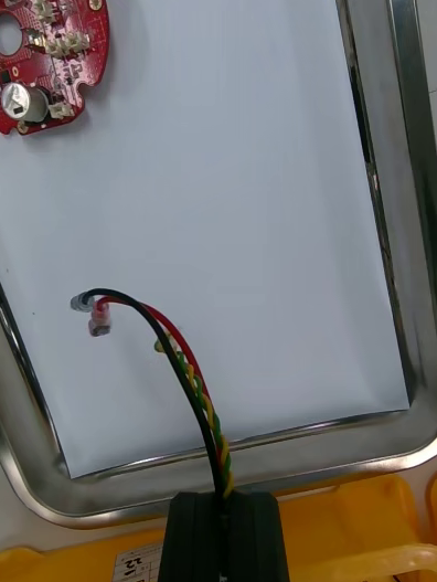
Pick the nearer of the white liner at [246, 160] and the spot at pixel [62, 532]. The white liner at [246, 160]
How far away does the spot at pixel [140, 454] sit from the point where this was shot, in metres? Approx. 0.27m
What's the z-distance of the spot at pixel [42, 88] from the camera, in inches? Approx. 8in
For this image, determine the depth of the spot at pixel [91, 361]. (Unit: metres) Approx. 0.26m
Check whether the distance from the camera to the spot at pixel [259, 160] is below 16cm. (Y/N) N
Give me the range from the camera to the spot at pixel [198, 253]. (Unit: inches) Approx. 9in
